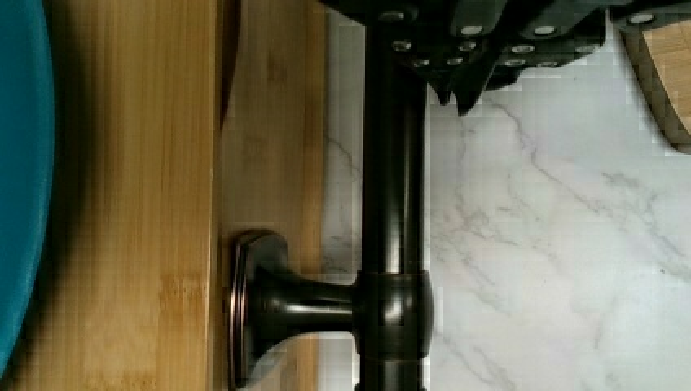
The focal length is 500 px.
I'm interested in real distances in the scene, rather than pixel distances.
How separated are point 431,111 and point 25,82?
0.179 m

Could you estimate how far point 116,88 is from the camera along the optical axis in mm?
139

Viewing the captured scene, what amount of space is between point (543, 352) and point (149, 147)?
0.199 meters

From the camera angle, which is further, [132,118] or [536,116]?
[536,116]

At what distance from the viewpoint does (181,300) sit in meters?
0.133

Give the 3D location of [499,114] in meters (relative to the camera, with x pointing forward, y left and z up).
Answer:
(0.249, -0.072, 0.037)

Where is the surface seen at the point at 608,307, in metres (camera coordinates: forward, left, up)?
(0.235, -0.119, -0.055)

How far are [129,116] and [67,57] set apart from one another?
0.026 metres

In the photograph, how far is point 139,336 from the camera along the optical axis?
0.440ft

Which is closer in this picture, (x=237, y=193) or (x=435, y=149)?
(x=237, y=193)

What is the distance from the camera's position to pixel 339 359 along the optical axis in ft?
0.834

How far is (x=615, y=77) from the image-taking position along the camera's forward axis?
24.1cm

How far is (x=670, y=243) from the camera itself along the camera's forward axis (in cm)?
23.3

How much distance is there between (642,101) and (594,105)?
2.2 cm

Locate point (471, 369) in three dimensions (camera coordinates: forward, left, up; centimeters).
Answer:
(24.4, -5.7, -8.7)

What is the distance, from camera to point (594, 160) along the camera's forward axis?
240mm

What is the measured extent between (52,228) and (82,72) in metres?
0.044

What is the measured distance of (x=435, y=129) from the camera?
0.833 ft

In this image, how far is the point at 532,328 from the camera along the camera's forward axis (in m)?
0.240

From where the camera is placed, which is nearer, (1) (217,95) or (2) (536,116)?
(1) (217,95)

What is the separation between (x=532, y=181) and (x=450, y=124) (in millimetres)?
48
